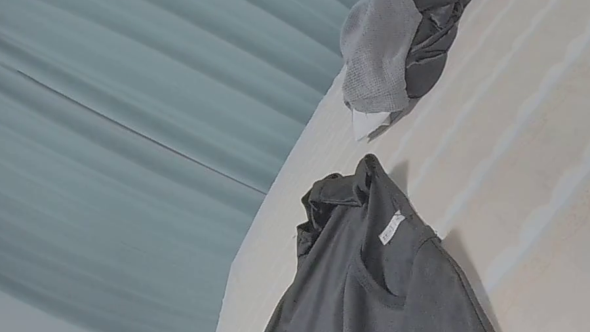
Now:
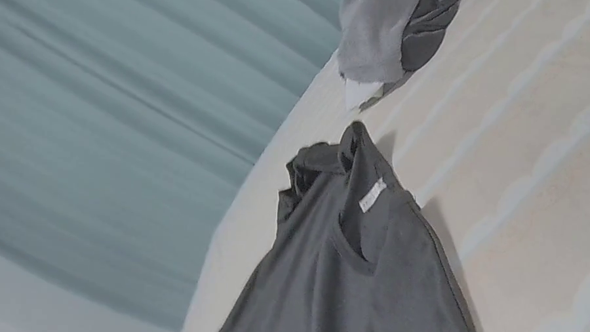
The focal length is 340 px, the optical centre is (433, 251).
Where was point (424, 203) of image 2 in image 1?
[444, 235]
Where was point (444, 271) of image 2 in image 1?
[473, 306]
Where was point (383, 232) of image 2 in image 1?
[407, 267]
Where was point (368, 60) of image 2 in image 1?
[373, 91]
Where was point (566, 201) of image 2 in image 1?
[587, 230]
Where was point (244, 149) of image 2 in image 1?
[253, 179]
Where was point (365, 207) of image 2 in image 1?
[385, 239]
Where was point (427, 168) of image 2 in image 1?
[443, 199]
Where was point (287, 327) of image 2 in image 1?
out of view
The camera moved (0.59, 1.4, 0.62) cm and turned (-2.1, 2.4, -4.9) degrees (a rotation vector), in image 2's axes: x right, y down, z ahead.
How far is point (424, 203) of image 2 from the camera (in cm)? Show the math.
Same point in image 1: (444, 235)
Lens distortion: small
Corrected for the turn = (444, 235) rotated by (2.1, -2.4, 4.9) degrees = (432, 223)
Parallax in y = 223 − 203 = 20 px
Pixels from centre = 223 − 251 = -28 px
Depth = (focal length × move down − pixels from centre × move ahead) / parallax = (340 × 1.4 − (-28) × 0.62) / 20 = (476 − (-17.36)) / 20 = 493.36 / 20 = 24.7 cm
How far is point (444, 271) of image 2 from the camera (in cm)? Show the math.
Same point in image 1: (473, 306)
Lens distortion: small
Corrected for the turn = (473, 306) rotated by (2.1, -2.4, 4.9) degrees = (454, 296)
Parallax in y = 296 − 271 = 25 px
Pixels from centre = 296 − 251 = 45 px
Depth = (focal length × move down − pixels from centre × move ahead) / parallax = (340 × 1.4 − 45 × 0.62) / 25 = (476 − 27.9) / 25 = 448.1 / 25 = 17.9 cm
